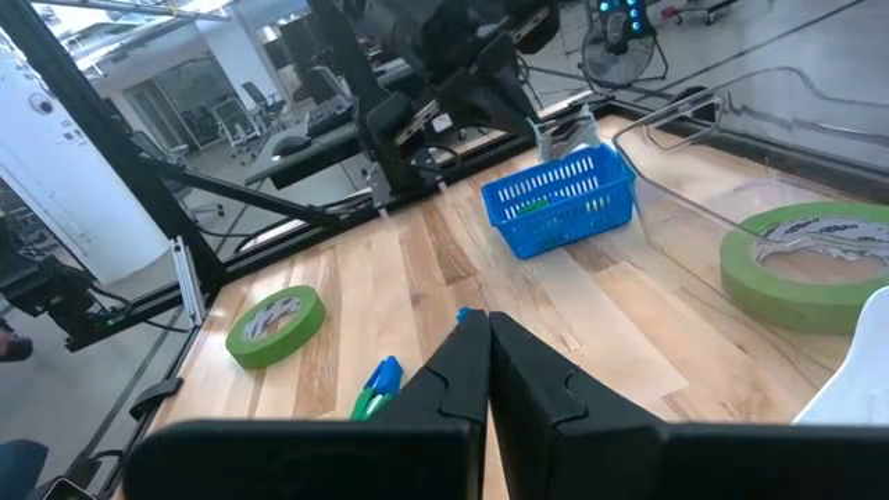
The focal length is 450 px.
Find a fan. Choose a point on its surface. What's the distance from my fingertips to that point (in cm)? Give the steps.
Where the fingertips would meet: pixel (487, 328), depth ≈ 10.9 cm
Fan: pixel (618, 46), depth ≈ 339.3 cm
Forward = object depth - fingertip depth = 339.3 - 10.9 = 328.4 cm
Right of the fingertips ≈ 131.9 cm
Down from the fingertips ≈ -158.1 cm
Total distance = √(forward² + right² + down²) = √(328.4² + 131.9² + (-158.1)²) = 387.6 cm
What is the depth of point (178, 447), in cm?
3.4
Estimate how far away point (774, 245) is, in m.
0.340
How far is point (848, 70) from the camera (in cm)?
236.4
